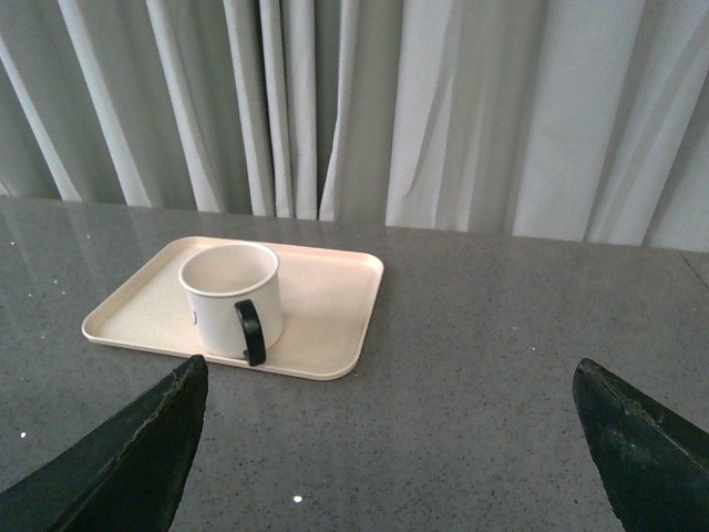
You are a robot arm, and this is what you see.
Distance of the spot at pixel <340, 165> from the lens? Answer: I'd estimate 63.9 centimeters.
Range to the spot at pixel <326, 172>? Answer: Around 66.3 centimeters.
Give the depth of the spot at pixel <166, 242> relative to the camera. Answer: 64.5 centimeters.
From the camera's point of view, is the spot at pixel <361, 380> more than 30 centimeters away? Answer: yes
